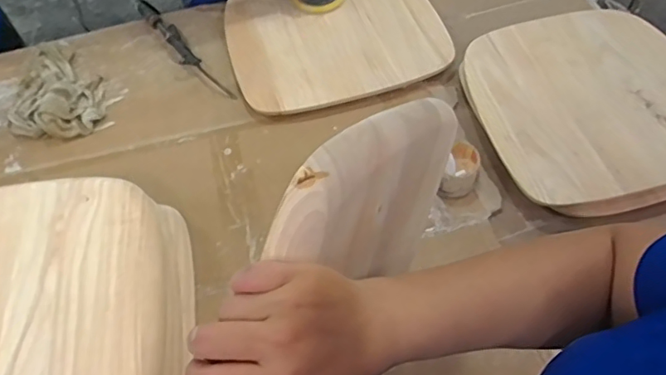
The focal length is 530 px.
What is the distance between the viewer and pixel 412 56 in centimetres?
104.9

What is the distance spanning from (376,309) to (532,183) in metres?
0.584

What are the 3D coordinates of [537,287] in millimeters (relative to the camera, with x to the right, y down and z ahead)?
(151, 74, 386)

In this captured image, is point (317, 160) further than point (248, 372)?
Yes

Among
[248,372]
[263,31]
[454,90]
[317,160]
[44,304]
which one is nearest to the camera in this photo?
[248,372]

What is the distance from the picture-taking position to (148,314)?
0.720m

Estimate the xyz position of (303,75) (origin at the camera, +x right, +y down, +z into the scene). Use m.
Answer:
(-0.057, -0.218, 1.033)

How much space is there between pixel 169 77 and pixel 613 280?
0.939 meters

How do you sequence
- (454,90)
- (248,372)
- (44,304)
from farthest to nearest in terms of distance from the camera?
(454,90), (44,304), (248,372)

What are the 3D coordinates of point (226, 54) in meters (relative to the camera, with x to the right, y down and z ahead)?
(-0.216, -0.271, 1.092)

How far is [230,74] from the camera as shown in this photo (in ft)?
3.477

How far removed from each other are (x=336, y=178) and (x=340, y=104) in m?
0.702

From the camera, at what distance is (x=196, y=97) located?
106.2 centimetres

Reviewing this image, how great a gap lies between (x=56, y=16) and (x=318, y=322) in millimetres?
2672

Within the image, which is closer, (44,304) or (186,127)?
(44,304)

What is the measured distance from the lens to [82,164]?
997 millimetres

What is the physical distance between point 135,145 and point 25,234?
0.279m

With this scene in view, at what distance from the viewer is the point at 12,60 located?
1.159 meters

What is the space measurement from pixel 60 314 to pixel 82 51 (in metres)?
0.660

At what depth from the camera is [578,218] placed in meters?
0.857

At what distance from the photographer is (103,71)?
3.662 ft

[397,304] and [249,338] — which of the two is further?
[397,304]

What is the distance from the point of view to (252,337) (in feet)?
0.989
